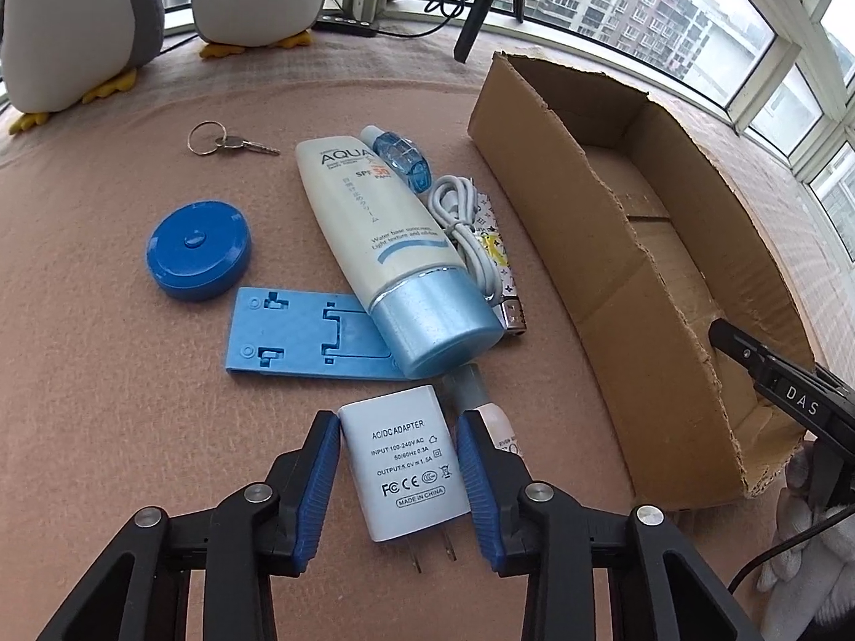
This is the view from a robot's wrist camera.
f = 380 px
**Was the camera aimed too far right to have the cardboard box at x=653, y=212 centred? Answer in JSON.**
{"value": "no"}

**In the camera image, is it false that the white adapter at x=397, y=437 isn't on the round blue tape measure at x=198, y=251's left? Answer in JSON.**
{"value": "no"}

**From the camera's view, which side of the round blue tape measure at x=198, y=251 should I push, right or left, to slide it away from the sunscreen tube at x=407, y=276? Answer in JSON.**
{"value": "right"}

